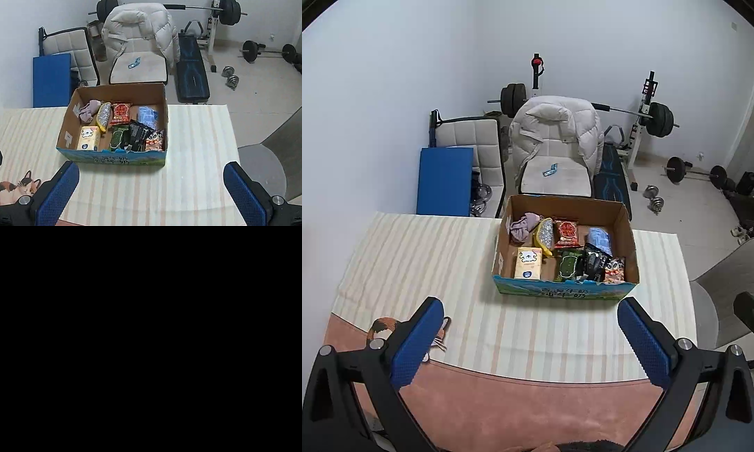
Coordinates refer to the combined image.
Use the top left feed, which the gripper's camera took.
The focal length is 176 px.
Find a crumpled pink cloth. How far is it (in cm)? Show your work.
Position in the image: (89, 109)
Edge pixels: (81, 121), (95, 99)
Span in the image = sqrt((95 - 81)**2 + (121 - 99)**2) = 26 px
True span ~ 9.3 cm
Depth = focal length * true span / span in the image = 176 * 9.3 / 26 = 63.0 cm
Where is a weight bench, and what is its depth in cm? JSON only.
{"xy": [191, 71], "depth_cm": 156.3}
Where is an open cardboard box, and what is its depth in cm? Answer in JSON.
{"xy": [67, 125], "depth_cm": 53.5}
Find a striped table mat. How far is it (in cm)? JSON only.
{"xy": [197, 147], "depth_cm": 54.8}
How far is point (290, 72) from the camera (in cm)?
176.7
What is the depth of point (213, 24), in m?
1.609
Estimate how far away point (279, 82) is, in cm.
164.3
